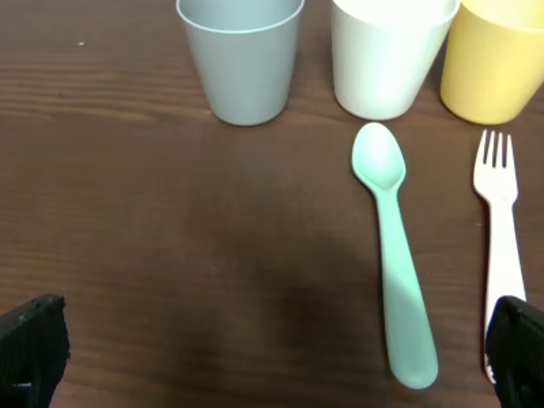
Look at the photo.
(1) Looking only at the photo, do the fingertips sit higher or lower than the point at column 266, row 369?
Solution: Higher
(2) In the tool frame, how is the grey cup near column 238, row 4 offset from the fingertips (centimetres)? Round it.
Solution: 2 to the left, 4 up, 25 forward
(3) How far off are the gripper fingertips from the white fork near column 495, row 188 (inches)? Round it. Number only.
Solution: 9
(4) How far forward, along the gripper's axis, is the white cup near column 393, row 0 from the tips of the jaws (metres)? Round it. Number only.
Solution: 0.25
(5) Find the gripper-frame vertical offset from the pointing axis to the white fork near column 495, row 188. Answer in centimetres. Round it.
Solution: 6 down
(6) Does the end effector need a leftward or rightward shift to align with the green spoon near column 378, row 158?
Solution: right
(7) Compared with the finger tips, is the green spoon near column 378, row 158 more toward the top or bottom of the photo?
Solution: Top
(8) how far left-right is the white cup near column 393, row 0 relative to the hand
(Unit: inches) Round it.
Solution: 3 to the right
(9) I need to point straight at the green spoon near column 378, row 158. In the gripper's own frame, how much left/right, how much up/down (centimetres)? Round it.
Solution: 7 to the right, 5 down
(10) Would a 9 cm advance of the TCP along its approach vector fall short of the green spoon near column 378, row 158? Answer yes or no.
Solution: Yes
